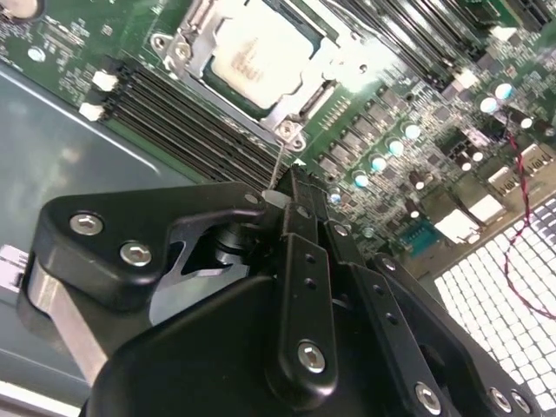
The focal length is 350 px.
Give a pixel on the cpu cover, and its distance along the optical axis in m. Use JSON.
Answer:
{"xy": [306, 85], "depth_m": 0.185}

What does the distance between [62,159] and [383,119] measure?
19.5cm

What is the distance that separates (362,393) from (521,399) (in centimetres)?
4.4

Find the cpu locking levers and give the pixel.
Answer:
(275, 168)

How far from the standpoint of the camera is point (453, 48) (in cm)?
17.4

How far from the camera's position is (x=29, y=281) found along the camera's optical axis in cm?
7.3

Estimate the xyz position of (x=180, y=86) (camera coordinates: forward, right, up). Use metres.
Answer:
(0.195, -0.054, 0.068)

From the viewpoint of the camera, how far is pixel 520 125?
18.7cm

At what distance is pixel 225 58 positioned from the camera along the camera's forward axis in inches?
6.97

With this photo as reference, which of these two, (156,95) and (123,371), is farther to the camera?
(156,95)

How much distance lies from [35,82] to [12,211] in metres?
0.11

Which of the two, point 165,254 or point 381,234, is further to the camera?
point 381,234

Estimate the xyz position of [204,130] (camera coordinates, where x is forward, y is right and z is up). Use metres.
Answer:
(0.206, -0.043, 0.045)

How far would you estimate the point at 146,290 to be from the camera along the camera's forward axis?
6.7 centimetres

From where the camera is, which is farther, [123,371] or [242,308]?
[242,308]

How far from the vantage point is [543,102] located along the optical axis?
0.19 m

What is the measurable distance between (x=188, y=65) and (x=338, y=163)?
0.10 meters

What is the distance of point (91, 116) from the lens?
0.614ft

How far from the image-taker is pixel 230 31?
0.17 meters
